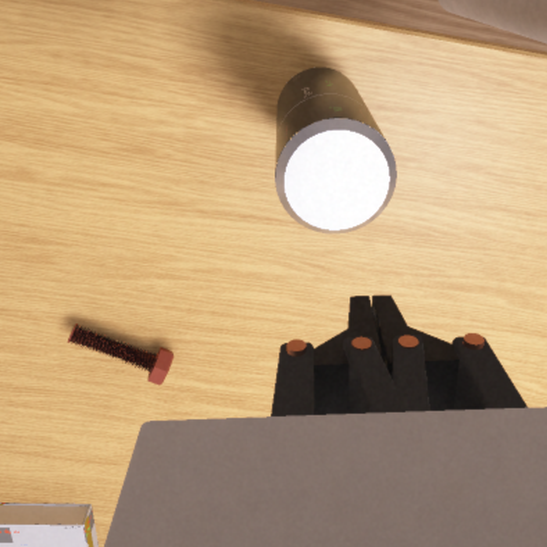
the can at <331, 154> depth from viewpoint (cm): 24.1
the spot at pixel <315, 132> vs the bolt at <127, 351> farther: bolt at <127, 351>
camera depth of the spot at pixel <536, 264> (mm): 416
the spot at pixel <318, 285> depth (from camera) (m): 0.426
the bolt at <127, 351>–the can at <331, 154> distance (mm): 261
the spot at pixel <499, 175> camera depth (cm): 38.4
